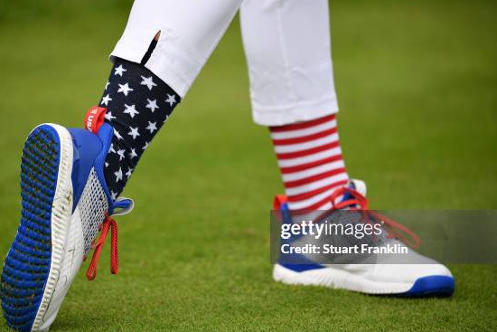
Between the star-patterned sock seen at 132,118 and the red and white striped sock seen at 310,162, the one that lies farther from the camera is the red and white striped sock.
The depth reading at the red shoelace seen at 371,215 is one hundred seventy-two centimetres.
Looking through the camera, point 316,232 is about one hundred seventy-three centimetres away.
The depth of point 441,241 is one hundred ninety-three centimetres.
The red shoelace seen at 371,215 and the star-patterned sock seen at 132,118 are forty-two centimetres apart.
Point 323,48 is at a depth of one hundred seventy-four centimetres.
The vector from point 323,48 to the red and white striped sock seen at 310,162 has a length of seventeen centimetres.
